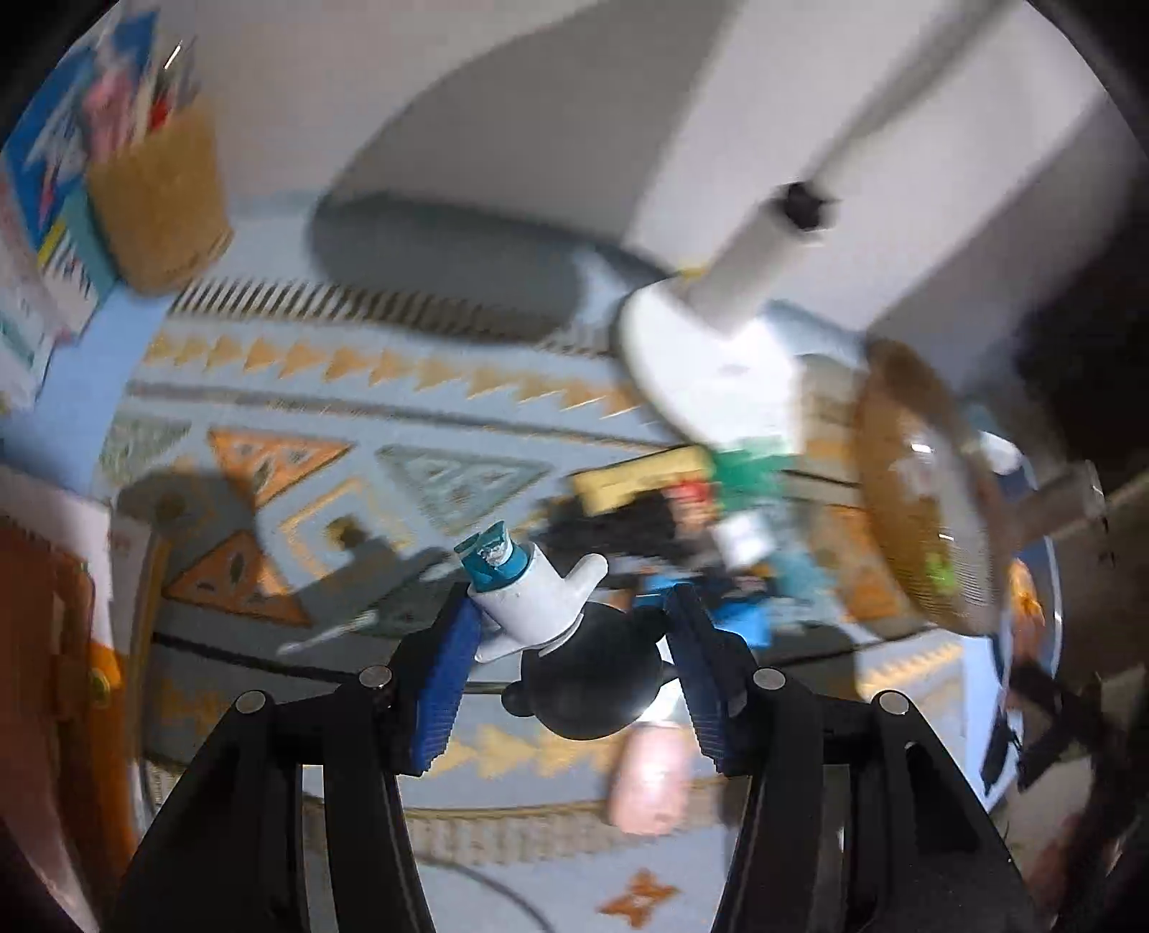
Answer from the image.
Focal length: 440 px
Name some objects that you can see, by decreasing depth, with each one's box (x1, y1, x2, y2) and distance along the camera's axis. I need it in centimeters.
1. white lamp: [619, 0, 1013, 452], 26.9 cm
2. yellow block: [570, 446, 712, 515], 21.1 cm
3. patterned placemat: [95, 278, 957, 932], 18.2 cm
4. pink eraser: [608, 723, 689, 835], 16.3 cm

